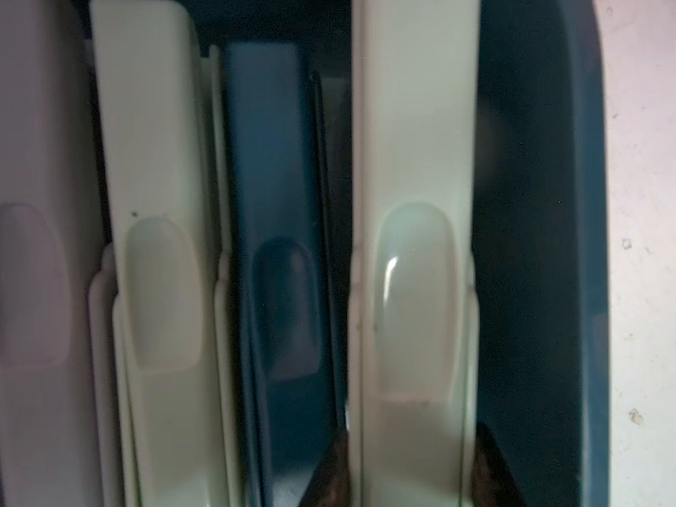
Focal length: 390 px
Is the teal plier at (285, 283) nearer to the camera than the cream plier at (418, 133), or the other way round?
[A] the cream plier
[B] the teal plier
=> A
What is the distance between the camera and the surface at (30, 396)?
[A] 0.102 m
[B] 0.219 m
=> A
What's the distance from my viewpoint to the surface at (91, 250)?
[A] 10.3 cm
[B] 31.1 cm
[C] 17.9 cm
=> A
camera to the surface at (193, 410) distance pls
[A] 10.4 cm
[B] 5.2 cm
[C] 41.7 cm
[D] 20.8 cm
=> A
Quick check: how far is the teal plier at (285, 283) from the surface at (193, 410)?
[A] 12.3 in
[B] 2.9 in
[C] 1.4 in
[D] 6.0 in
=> C
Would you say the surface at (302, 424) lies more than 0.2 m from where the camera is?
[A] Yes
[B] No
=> B
